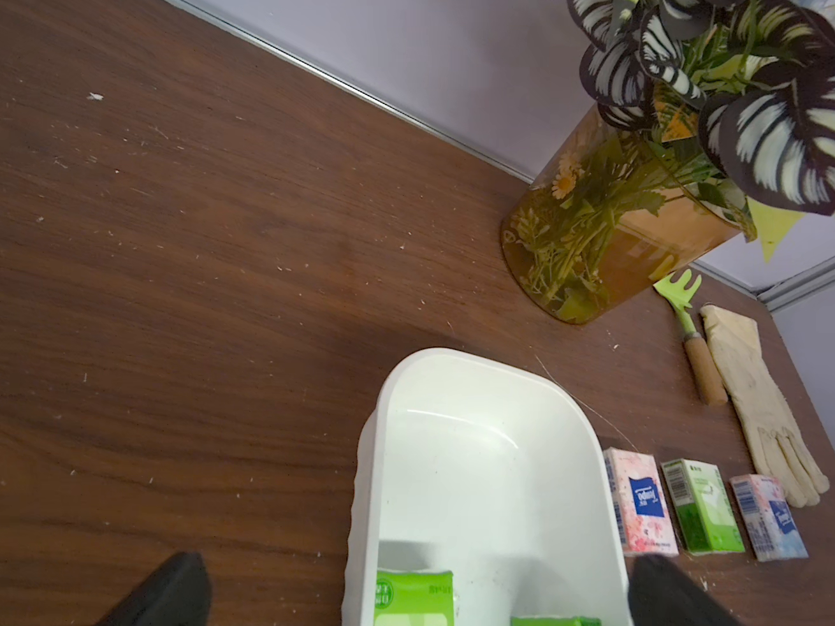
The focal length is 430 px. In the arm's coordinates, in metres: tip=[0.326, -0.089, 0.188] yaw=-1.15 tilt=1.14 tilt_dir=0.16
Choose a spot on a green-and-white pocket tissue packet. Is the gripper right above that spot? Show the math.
Green-and-white pocket tissue packet: at (412, 625)
Where the gripper would land: (264, 606)
Gap right in the picture ≈ 0.069 m
Gap up in the picture ≈ -0.007 m
Picture right, in the arm's axes = (cos(yaw), sin(yaw)) = (cos(-1.15), sin(-1.15)) = (0.408, -0.913)
Picture up, in the arm's axes = (-sin(yaw), cos(yaw)) = (0.913, 0.408)
Move = gap right × picture right + gap up × picture up = 0.069 × (0.408, -0.913) + (-0.007) × (0.913, 0.408) = (0.022, -0.066) m
New position = tip + move = (0.326, -0.089) + (0.022, -0.066) = (0.348, -0.155) m
Distance to move = √(0.022² + (-0.066)²) = 0.070 m
Lined up (within 0.02 m)? 0.070 ≥ 0.02, so no
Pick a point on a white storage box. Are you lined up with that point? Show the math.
White storage box: at (480, 475)
Where the gripper would land: (264, 606)
Gap right in the picture ≈ 0.136 m
Gap up in the picture ≈ 0.078 m
Picture right, in the arm's axes = (cos(yaw), sin(yaw)) = (cos(-1.15), sin(-1.15)) = (0.408, -0.913)
Picture up, in the arm's axes = (-sin(yaw), cos(yaw)) = (0.913, 0.408)
Move = gap right × picture right + gap up × picture up = 0.136 × (0.408, -0.913) + 0.078 × (0.913, 0.408) = (0.127, -0.092) m
New position = tip + move = (0.326, -0.089) + (0.127, -0.092) = (0.453, -0.181) m
Distance to move = √(0.127² + (-0.092)²) = 0.157 m
Lined up (within 0.02 m)? 0.157 ≥ 0.02, so no
